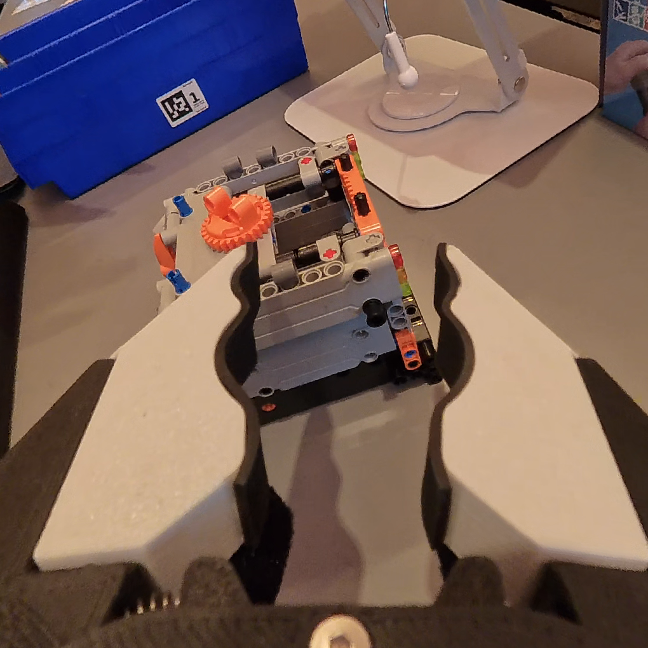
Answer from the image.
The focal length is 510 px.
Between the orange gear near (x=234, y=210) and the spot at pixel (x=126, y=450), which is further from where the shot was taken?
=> I'd go with the orange gear near (x=234, y=210).
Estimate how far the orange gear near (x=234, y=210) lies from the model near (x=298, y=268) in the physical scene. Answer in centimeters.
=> About 3.4 centimetres apart.
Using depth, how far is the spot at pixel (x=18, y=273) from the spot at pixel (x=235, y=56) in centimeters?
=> Around 26.8 centimetres, point to point.
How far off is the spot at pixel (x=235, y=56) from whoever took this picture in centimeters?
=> About 47.0 centimetres.
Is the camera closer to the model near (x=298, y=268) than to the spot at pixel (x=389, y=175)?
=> Yes.
